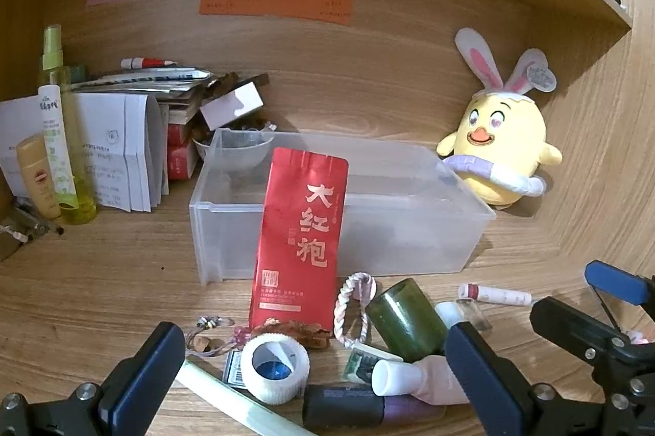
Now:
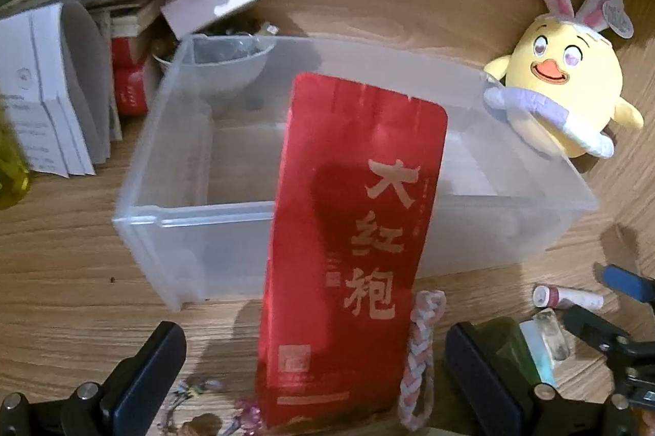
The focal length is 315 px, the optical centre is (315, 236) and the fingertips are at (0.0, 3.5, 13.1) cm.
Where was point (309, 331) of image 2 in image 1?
[278, 265]
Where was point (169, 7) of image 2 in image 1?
[205, 107]
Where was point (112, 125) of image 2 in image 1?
[163, 183]
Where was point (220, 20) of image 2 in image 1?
[238, 119]
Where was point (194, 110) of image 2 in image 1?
[220, 180]
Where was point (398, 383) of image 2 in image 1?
[333, 310]
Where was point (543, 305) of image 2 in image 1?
[465, 295]
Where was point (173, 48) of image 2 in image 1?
[207, 136]
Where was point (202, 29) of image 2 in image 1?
[226, 124]
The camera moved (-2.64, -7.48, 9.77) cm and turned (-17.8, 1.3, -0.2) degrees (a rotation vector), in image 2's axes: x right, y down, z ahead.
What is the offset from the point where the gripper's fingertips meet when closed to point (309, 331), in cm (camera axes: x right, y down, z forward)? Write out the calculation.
In image 1: (278, 265)
Lens distortion: small
Without the rotation = (278, 265) rotated by (17.8, -1.3, 0.2) degrees = (270, 166)
Parallax in y = 166 - 331 = -165 px
Pixels from centre = 166 - 236 = -70 px
Depth = (focal length · move down - pixels from centre · move ahead) / parallax = (315 · (-7.48) - (-70) · 9.77) / (-165) = (-2356.2 - (-683.9)) / (-165) = -1672.3 / (-165) = 10.1 cm
Right of the camera = (x - centre x) · depth / focal length = (309 - 315) · 10.1 / 315 = -0.2 cm
Down from the camera = (y - centre y) · depth / focal length = (331 - 236) · 10.1 / 315 = 3.0 cm
Offset = (right, down, depth) - fingertips = (-0.2, 3.0, 10.1) - (0.0, 3.5, 13.1) = (-0.2, -0.5, -3.0) cm
Between the fingers? maybe
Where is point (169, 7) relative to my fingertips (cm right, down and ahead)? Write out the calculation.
In image 1: (205, 107)
Lens distortion: too large to triangulate
Estimated depth ≈ 17.3 cm
Right of the camera ≈ -11.2 cm
Down from the camera ≈ -17.5 cm
Offset = (right, down, depth) - fingertips = (-11.2, -17.5, 17.3) - (0.0, 3.5, 13.1) = (-11.2, -21.0, 4.2) cm
Between the fingers? no
